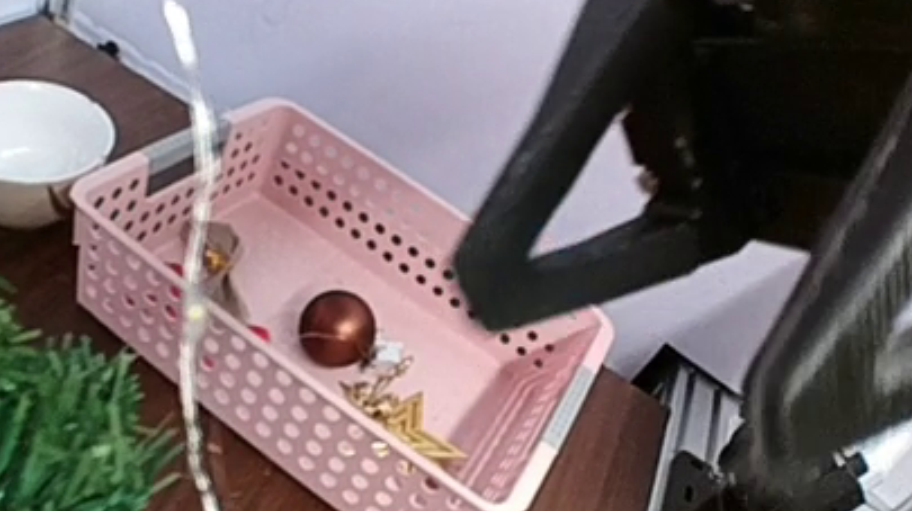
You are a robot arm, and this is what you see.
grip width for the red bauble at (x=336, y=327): 0.049 m
